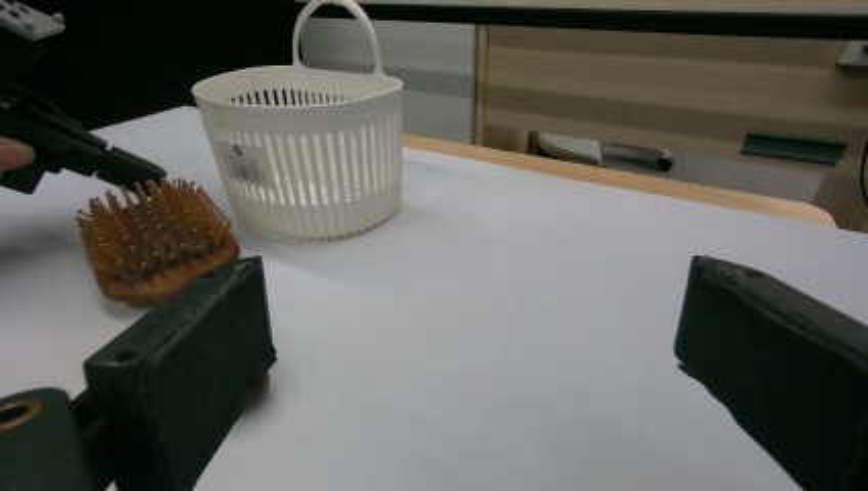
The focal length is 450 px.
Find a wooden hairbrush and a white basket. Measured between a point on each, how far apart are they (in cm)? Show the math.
Wooden hairbrush: at (158, 240), depth ≈ 28.0 cm
White basket: at (301, 123), depth ≈ 28.1 cm
Offset in the image plane ≈ 11.7 cm
Depth offset = 28.1 − 28.0 = 0.1 cm
Distance = √(offset in the image plane² + depth offset²) = √(11.7² + 0.1²) = 11.7 cm
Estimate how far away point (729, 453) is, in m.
0.183
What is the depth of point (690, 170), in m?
1.924
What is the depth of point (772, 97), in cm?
114.4
